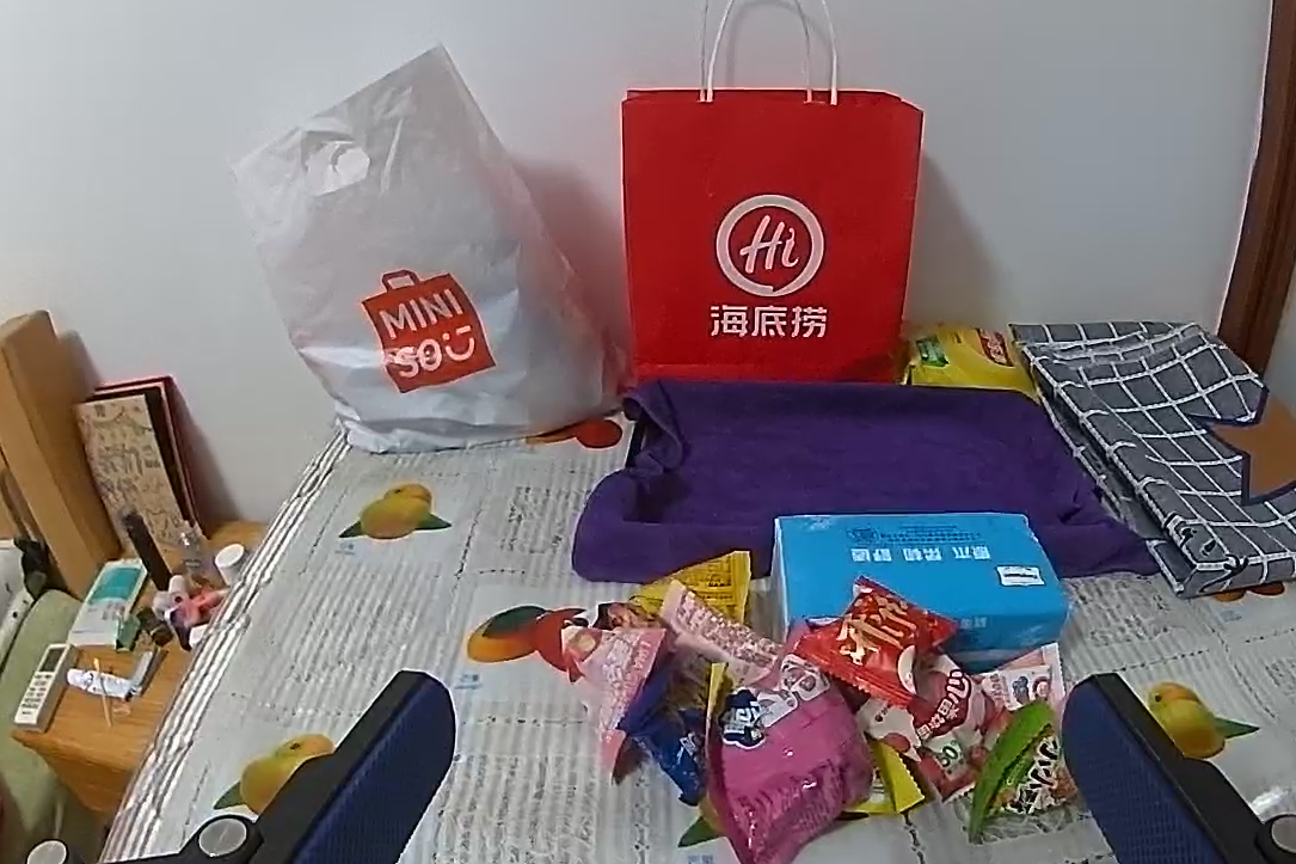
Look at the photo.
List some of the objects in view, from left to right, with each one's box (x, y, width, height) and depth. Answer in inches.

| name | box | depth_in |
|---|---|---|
| white plastic bag | [233, 47, 383, 405] | 18.8 |
| purple towel | [573, 381, 581, 201] | 22.0 |
| pink snack bag | [578, 629, 89, 144] | 13.0 |
| yellow snack bag | [628, 551, 123, 70] | 15.1 |
| blue box | [773, 514, 295, 158] | 14.9 |
| red snack bag | [794, 577, 164, 130] | 12.2 |
| yellow snack bag | [844, 739, 82, 76] | 12.4 |
| red snack bag | [856, 654, 145, 144] | 12.6 |
| yellow snack bag | [901, 325, 137, 75] | 25.7 |

